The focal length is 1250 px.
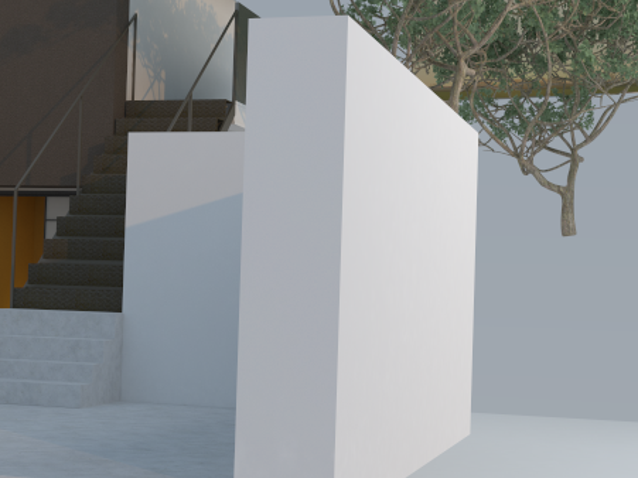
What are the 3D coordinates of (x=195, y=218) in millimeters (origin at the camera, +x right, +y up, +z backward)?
(-1012, 167, -10254)

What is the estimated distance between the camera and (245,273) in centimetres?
587

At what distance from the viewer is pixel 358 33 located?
6003 millimetres

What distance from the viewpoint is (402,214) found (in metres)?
7.08

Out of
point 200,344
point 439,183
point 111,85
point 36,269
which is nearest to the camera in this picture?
point 439,183

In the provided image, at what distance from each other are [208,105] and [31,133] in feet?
6.28

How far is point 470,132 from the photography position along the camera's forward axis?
31.0 ft

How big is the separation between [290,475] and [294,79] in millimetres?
1844

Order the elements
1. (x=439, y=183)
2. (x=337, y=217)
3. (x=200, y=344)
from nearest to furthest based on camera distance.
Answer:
(x=337, y=217) → (x=439, y=183) → (x=200, y=344)

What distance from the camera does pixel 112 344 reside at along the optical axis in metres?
10.2

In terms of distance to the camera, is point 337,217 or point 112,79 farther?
point 112,79

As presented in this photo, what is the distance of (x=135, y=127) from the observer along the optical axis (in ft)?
41.9

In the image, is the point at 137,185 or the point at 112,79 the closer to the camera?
the point at 137,185

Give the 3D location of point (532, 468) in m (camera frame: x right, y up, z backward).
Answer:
(2.15, -2.32, -12.57)

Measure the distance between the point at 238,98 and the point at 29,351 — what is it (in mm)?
4047

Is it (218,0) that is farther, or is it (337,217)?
(218,0)

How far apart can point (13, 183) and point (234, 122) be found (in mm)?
2416

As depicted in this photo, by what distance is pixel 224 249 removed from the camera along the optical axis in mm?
10173

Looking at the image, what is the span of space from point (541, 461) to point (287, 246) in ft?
26.4

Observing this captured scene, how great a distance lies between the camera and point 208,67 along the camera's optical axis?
50.8 feet

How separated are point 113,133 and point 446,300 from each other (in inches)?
215

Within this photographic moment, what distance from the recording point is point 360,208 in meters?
6.10

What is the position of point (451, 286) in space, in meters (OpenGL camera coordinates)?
(0.93, -0.33, -8.77)
